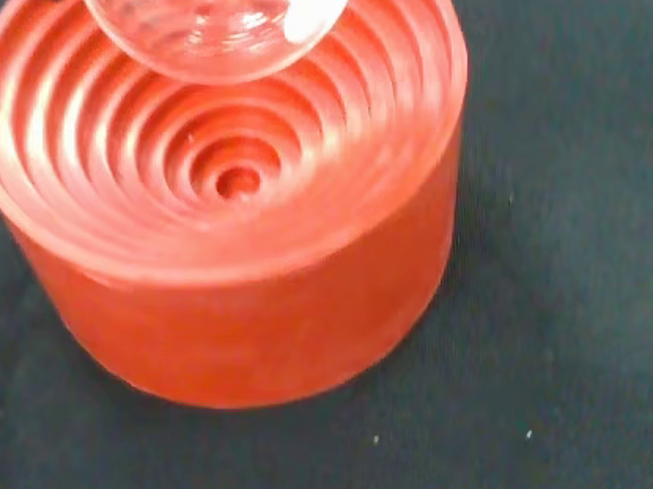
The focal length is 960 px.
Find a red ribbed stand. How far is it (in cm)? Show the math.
Location: (239, 242)
Endpoints: (11, 228), (458, 136)
Size in the image = √((458 - 11)² + (228 - 136)²) = 456 px
Physical size ≈ 7.9 cm
Distance from the camera = focal length × physical size / size in the image = 960 × 7.9 / 456 = 16.6 cm
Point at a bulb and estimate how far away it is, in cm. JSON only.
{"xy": [228, 19], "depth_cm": 16.4}
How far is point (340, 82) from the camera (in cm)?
19.5
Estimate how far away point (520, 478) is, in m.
0.178
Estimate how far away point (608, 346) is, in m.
0.190
